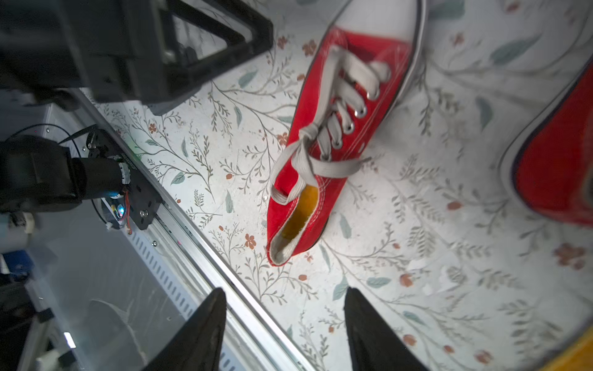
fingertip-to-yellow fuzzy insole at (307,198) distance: 9.4 cm
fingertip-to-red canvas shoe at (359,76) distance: 14.3 cm
